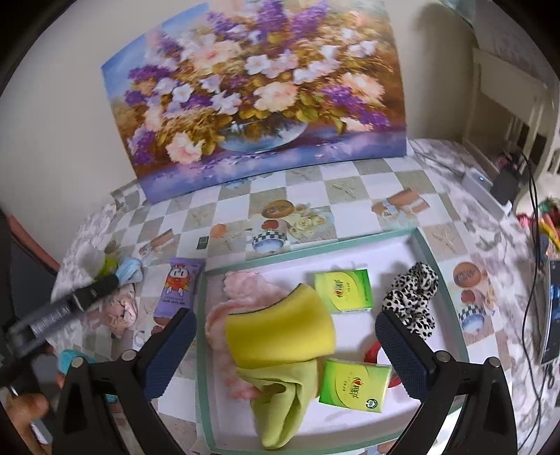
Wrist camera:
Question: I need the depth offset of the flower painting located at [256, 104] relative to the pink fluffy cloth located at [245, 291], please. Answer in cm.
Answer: The flower painting located at [256, 104] is farther by 6.5 centimeters.

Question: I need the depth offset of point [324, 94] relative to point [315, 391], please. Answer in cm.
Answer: Point [324, 94] is farther by 12.8 centimeters.

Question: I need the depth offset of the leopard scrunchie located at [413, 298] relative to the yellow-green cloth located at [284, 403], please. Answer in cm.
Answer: The leopard scrunchie located at [413, 298] is farther by 5.0 centimeters.

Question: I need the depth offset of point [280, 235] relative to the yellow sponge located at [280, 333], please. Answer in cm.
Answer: Point [280, 235] is farther by 13.5 centimeters.

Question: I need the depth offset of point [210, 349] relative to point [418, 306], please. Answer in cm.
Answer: Point [210, 349] is farther by 4.6 centimeters.

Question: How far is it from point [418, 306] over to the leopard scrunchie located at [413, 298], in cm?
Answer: Around 1.2 centimeters, point to point.

